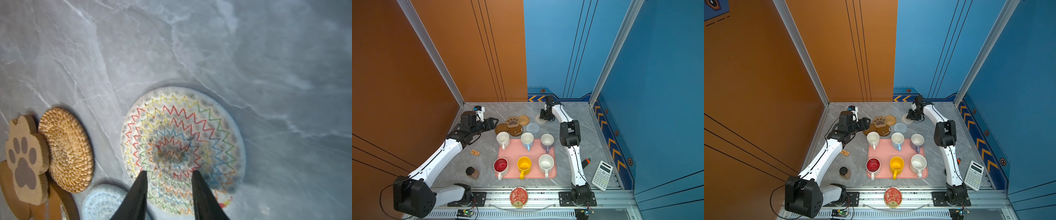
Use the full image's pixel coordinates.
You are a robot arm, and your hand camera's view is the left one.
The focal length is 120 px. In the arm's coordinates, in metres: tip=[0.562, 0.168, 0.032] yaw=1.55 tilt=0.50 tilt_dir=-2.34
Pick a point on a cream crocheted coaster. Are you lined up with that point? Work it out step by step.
Cream crocheted coaster: pixel (183, 137)
Spot straight below the gripper: (175, 168)
Error right in the image ≈ 0.006 m
Error up in the image ≈ 0.026 m
Image right, in the arm's axes = (cos(yaw), sin(yaw)) = (cos(1.55), sin(1.55)) = (0.021, 1.000)
Image up, in the arm's axes = (-sin(yaw), cos(yaw)) = (-1.000, 0.021)
Move = error right × image right + error up × image up = 0.006 × (0.021, 1.000) + 0.026 × (-1.000, 0.021) = (-0.026, 0.007) m
New position = tip + move = (0.562, 0.168) + (-0.026, 0.007) = (0.536, 0.175) m
Length of the move = √((-0.026)² + 0.007²) = 0.027 m
Lined up (within 0.02 m)? 0.027 ≥ 0.02, so no
